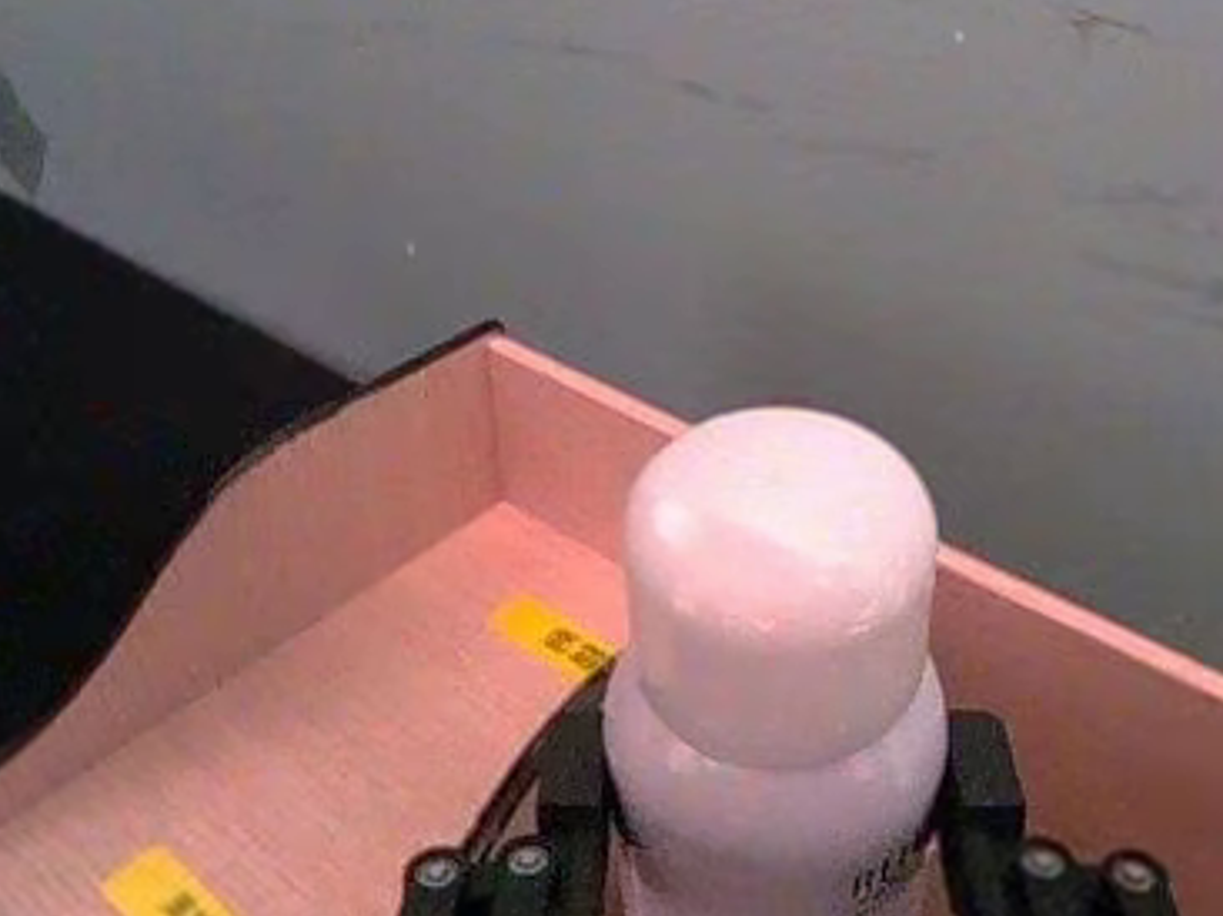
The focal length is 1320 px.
Q: How wide must the gripper open to fit around the cap?
A: About 31 millimeters
Q: Which one is farther, camera-wise: the box or the cap?
A: The box
Q: How far away from the viewer does the bottle sit?
A: About 134 millimeters
